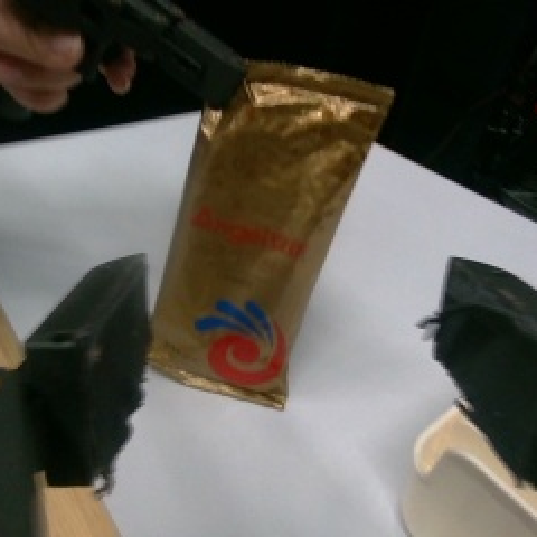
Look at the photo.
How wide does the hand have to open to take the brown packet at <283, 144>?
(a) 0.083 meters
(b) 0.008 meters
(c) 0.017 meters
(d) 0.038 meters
a
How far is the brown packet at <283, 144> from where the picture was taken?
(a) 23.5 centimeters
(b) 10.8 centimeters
a
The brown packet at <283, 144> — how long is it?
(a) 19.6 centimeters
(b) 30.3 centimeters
a
